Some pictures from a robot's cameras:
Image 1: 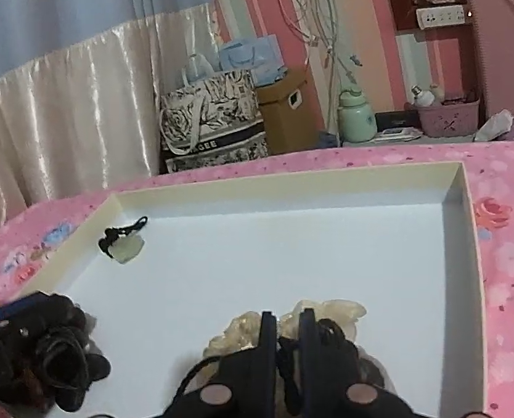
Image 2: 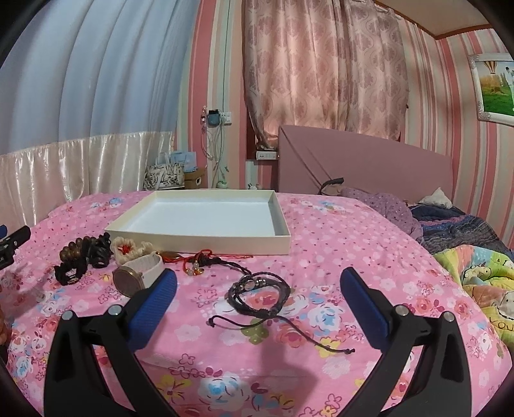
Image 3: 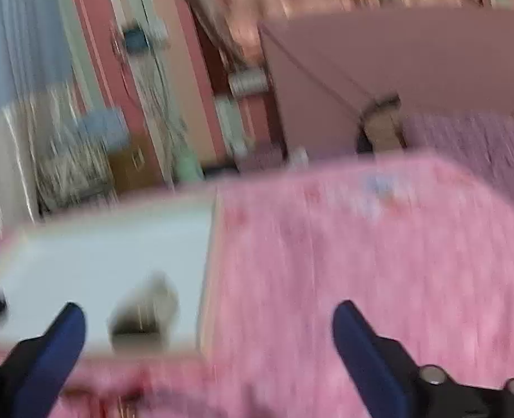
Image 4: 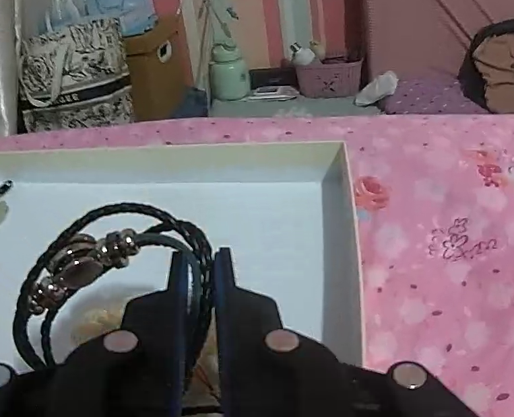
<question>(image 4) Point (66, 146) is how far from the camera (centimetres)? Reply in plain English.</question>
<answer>About 36.3 cm.</answer>
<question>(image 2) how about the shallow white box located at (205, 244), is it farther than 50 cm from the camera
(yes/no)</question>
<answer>No</answer>
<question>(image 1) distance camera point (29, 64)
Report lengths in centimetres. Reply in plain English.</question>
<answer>Its depth is about 55.1 cm.</answer>
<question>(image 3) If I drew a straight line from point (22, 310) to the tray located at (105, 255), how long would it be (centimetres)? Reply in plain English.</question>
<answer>About 12.7 cm.</answer>
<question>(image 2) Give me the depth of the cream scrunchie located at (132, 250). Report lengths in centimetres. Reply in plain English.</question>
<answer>Approximately 25.7 cm.</answer>
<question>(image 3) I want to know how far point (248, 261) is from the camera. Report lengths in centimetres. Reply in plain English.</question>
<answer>Approximately 34.1 cm.</answer>
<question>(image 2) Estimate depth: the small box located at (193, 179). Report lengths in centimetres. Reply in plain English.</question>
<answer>Depth: 121.4 cm.</answer>
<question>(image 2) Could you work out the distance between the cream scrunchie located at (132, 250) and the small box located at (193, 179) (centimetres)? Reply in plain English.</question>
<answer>Roughly 101.7 cm in a straight line.</answer>
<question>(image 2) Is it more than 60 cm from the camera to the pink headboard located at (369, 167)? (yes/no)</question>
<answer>Yes</answer>
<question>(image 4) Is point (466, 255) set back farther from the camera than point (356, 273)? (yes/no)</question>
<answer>Yes</answer>
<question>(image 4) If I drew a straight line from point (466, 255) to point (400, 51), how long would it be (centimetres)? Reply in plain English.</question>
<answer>It's about 90.4 cm.</answer>
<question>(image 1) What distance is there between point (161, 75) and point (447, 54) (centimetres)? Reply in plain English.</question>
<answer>About 79.7 cm apart.</answer>
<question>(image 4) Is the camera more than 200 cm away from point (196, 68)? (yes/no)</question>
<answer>No</answer>
